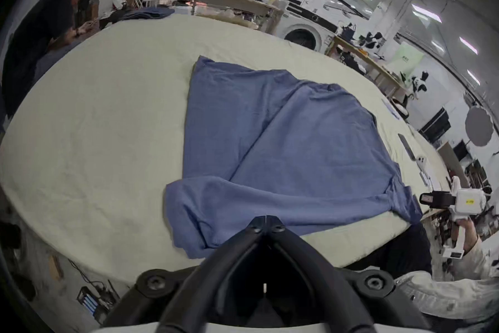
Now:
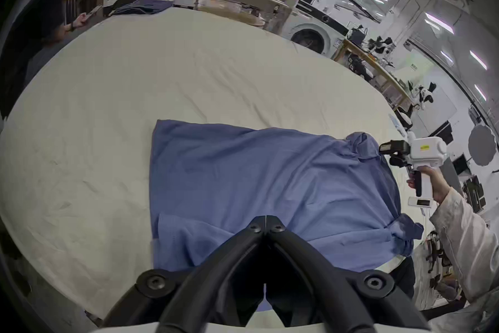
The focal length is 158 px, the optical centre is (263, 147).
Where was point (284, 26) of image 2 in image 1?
[276, 28]
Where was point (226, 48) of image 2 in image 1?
[231, 45]
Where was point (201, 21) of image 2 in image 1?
[204, 25]
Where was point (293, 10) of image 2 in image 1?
[285, 12]
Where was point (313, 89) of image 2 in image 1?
[308, 77]
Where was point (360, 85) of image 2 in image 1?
[352, 75]
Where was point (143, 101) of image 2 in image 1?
[169, 80]
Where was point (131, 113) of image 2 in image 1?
[159, 88]
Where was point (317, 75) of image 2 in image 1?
[311, 66]
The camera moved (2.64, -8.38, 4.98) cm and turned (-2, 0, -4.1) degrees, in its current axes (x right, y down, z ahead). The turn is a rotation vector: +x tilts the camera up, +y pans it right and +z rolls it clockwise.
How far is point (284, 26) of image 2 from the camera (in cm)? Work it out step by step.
In image 1: (276, 28)
Lens distortion: too large to triangulate
Estimated depth ≈ 115.0 cm
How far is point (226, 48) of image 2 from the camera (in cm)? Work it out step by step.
In image 1: (231, 45)
Lens distortion: too large to triangulate
Estimated depth ≈ 44.0 cm
